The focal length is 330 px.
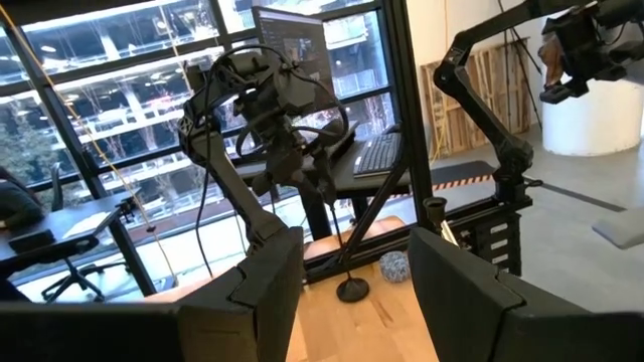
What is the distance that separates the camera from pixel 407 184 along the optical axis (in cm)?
101.0

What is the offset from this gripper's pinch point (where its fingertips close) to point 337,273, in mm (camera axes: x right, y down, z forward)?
(19, 184, 634)

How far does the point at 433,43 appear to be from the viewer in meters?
3.333

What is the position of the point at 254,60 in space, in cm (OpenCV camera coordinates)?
(-11.3, -19.6, 51.6)

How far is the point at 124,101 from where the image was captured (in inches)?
121.70

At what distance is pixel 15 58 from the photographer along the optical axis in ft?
9.060

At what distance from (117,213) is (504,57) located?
12.648ft

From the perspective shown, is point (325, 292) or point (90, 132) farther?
point (90, 132)

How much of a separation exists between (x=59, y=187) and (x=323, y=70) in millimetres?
2724

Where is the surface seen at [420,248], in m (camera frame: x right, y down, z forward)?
(0.028, 0.019, 0.095)

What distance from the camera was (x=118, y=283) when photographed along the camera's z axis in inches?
109.16

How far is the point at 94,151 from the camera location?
311.5cm

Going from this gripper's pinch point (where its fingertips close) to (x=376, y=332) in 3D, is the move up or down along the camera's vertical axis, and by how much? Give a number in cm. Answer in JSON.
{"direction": "down", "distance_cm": 23.9}

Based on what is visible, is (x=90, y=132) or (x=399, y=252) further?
(x=90, y=132)

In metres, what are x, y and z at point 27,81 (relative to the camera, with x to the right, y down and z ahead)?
(-2.608, -0.896, 2.827)

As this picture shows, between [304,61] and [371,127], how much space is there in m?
2.437

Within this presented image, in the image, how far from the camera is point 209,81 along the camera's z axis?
534mm

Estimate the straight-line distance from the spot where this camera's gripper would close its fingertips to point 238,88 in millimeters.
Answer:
447

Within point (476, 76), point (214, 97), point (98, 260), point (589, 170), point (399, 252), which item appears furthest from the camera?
point (476, 76)

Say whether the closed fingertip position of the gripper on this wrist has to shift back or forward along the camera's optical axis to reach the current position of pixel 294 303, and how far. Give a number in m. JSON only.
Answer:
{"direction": "back", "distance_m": 0.020}

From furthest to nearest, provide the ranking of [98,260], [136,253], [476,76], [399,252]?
[476,76], [98,260], [136,253], [399,252]

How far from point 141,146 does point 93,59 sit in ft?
2.821

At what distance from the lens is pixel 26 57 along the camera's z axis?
277.7 centimetres

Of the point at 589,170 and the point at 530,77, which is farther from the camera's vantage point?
the point at 530,77

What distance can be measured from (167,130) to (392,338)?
10.833 ft

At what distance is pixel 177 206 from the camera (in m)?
3.443

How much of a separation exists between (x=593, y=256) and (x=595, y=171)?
1313mm
